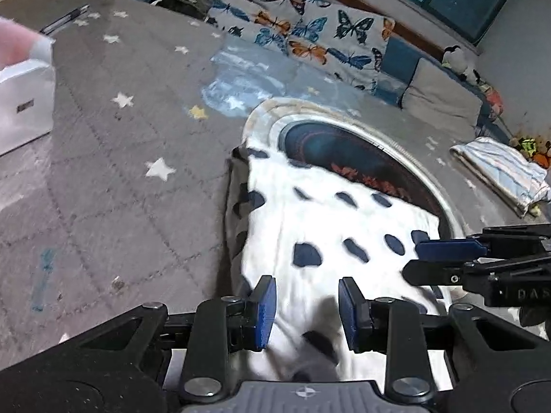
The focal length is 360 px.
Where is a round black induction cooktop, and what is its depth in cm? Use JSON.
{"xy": [317, 143], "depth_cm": 41.5}
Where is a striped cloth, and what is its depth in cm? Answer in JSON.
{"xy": [500, 167], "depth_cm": 64.0}
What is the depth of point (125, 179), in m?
0.231
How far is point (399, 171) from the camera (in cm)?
47.1
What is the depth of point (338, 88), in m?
0.628
